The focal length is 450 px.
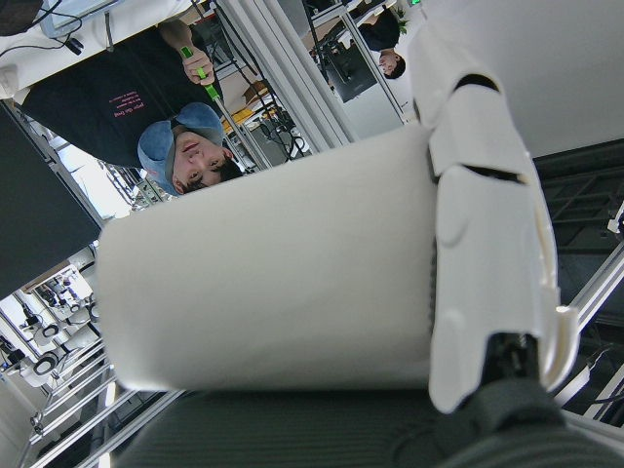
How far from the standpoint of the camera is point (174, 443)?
4.58 inches

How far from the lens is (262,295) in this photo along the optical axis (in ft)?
0.361

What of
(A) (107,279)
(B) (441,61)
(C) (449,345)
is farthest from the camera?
(A) (107,279)

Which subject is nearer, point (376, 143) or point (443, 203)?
point (443, 203)

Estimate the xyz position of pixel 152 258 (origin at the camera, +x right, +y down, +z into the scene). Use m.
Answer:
(-0.044, 0.006, 0.124)

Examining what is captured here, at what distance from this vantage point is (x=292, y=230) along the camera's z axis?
11.0 centimetres

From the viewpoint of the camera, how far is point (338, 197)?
0.108m

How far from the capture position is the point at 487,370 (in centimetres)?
7.9

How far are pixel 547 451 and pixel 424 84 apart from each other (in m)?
0.080

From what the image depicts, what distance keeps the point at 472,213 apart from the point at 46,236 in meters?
0.733

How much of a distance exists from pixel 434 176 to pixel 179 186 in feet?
3.705

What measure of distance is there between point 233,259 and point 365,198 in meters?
0.036

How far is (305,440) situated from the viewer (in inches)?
4.23

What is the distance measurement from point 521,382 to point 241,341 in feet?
0.214

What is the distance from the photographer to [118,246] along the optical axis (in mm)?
131

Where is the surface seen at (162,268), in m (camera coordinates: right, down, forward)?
(-0.041, 0.008, 0.122)

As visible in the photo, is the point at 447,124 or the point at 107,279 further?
the point at 107,279

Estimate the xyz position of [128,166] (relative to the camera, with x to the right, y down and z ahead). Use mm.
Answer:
(-484, -187, 1186)

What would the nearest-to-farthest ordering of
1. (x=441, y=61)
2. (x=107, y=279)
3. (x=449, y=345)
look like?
(x=449, y=345) → (x=441, y=61) → (x=107, y=279)

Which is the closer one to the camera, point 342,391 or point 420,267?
point 420,267

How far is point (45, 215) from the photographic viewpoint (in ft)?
2.167

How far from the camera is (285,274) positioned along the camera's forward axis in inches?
4.26

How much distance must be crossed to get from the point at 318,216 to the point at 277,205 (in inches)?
0.47
